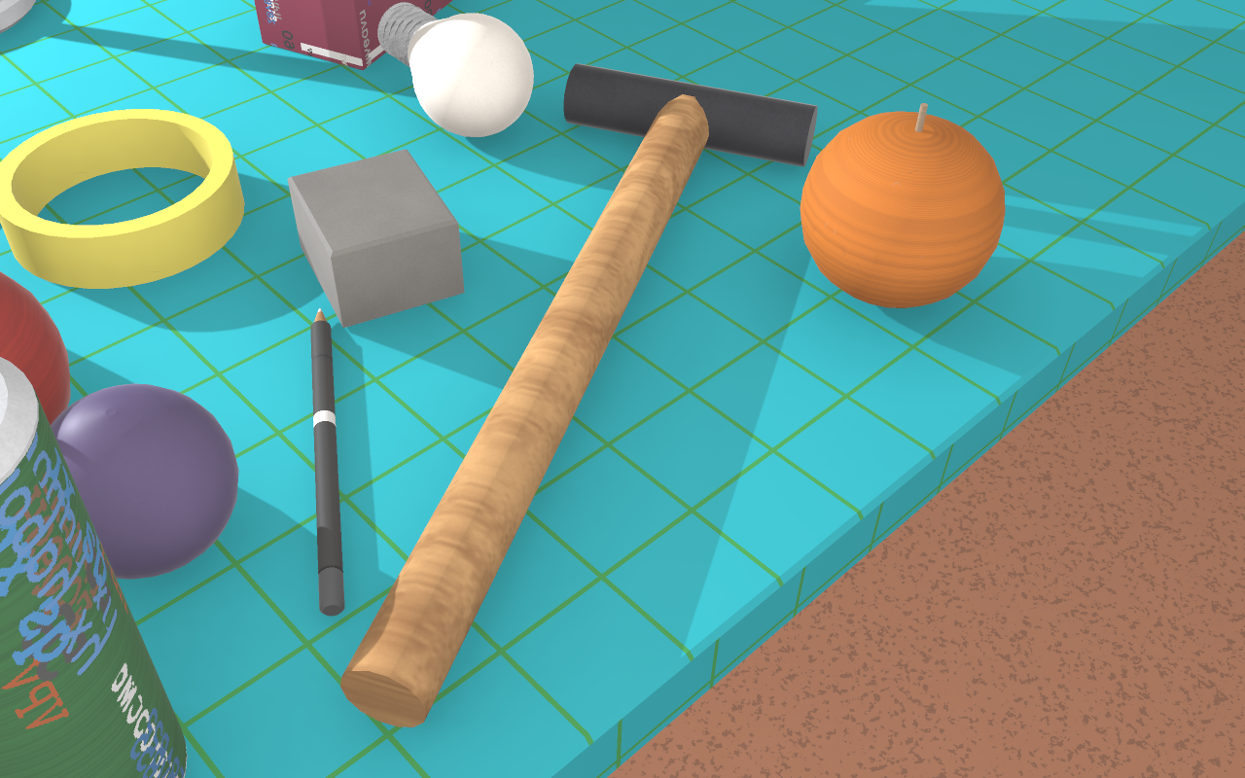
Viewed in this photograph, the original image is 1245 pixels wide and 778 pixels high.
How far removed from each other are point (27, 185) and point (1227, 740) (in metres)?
0.993

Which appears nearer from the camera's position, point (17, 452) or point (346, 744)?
point (17, 452)

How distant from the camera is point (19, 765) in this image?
256 mm

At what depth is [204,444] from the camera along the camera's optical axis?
34.0 centimetres

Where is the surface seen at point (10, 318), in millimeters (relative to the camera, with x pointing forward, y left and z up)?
(353, 180, 21)

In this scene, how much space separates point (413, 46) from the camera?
52.9cm

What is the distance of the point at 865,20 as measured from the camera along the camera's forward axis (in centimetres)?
63.5

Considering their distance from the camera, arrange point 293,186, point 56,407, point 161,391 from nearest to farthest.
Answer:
point 161,391, point 56,407, point 293,186

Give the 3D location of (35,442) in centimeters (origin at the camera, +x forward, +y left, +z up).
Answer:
(22.5, 11.0, -1.0)

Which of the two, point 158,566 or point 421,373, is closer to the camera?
point 158,566

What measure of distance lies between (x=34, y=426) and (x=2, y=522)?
0.061 ft

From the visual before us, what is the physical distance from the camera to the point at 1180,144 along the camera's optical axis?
1.815ft

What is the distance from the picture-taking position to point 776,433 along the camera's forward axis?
0.411 meters

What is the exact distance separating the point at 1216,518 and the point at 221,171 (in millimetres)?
1057

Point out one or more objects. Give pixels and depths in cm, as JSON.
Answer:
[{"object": "hammer", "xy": [554, 371], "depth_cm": 39.5}, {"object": "pen", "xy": [326, 472], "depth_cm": 38.4}]

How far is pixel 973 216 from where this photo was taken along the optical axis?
1.372ft

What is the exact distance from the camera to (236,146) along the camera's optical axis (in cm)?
53.3

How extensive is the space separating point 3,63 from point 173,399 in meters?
0.334
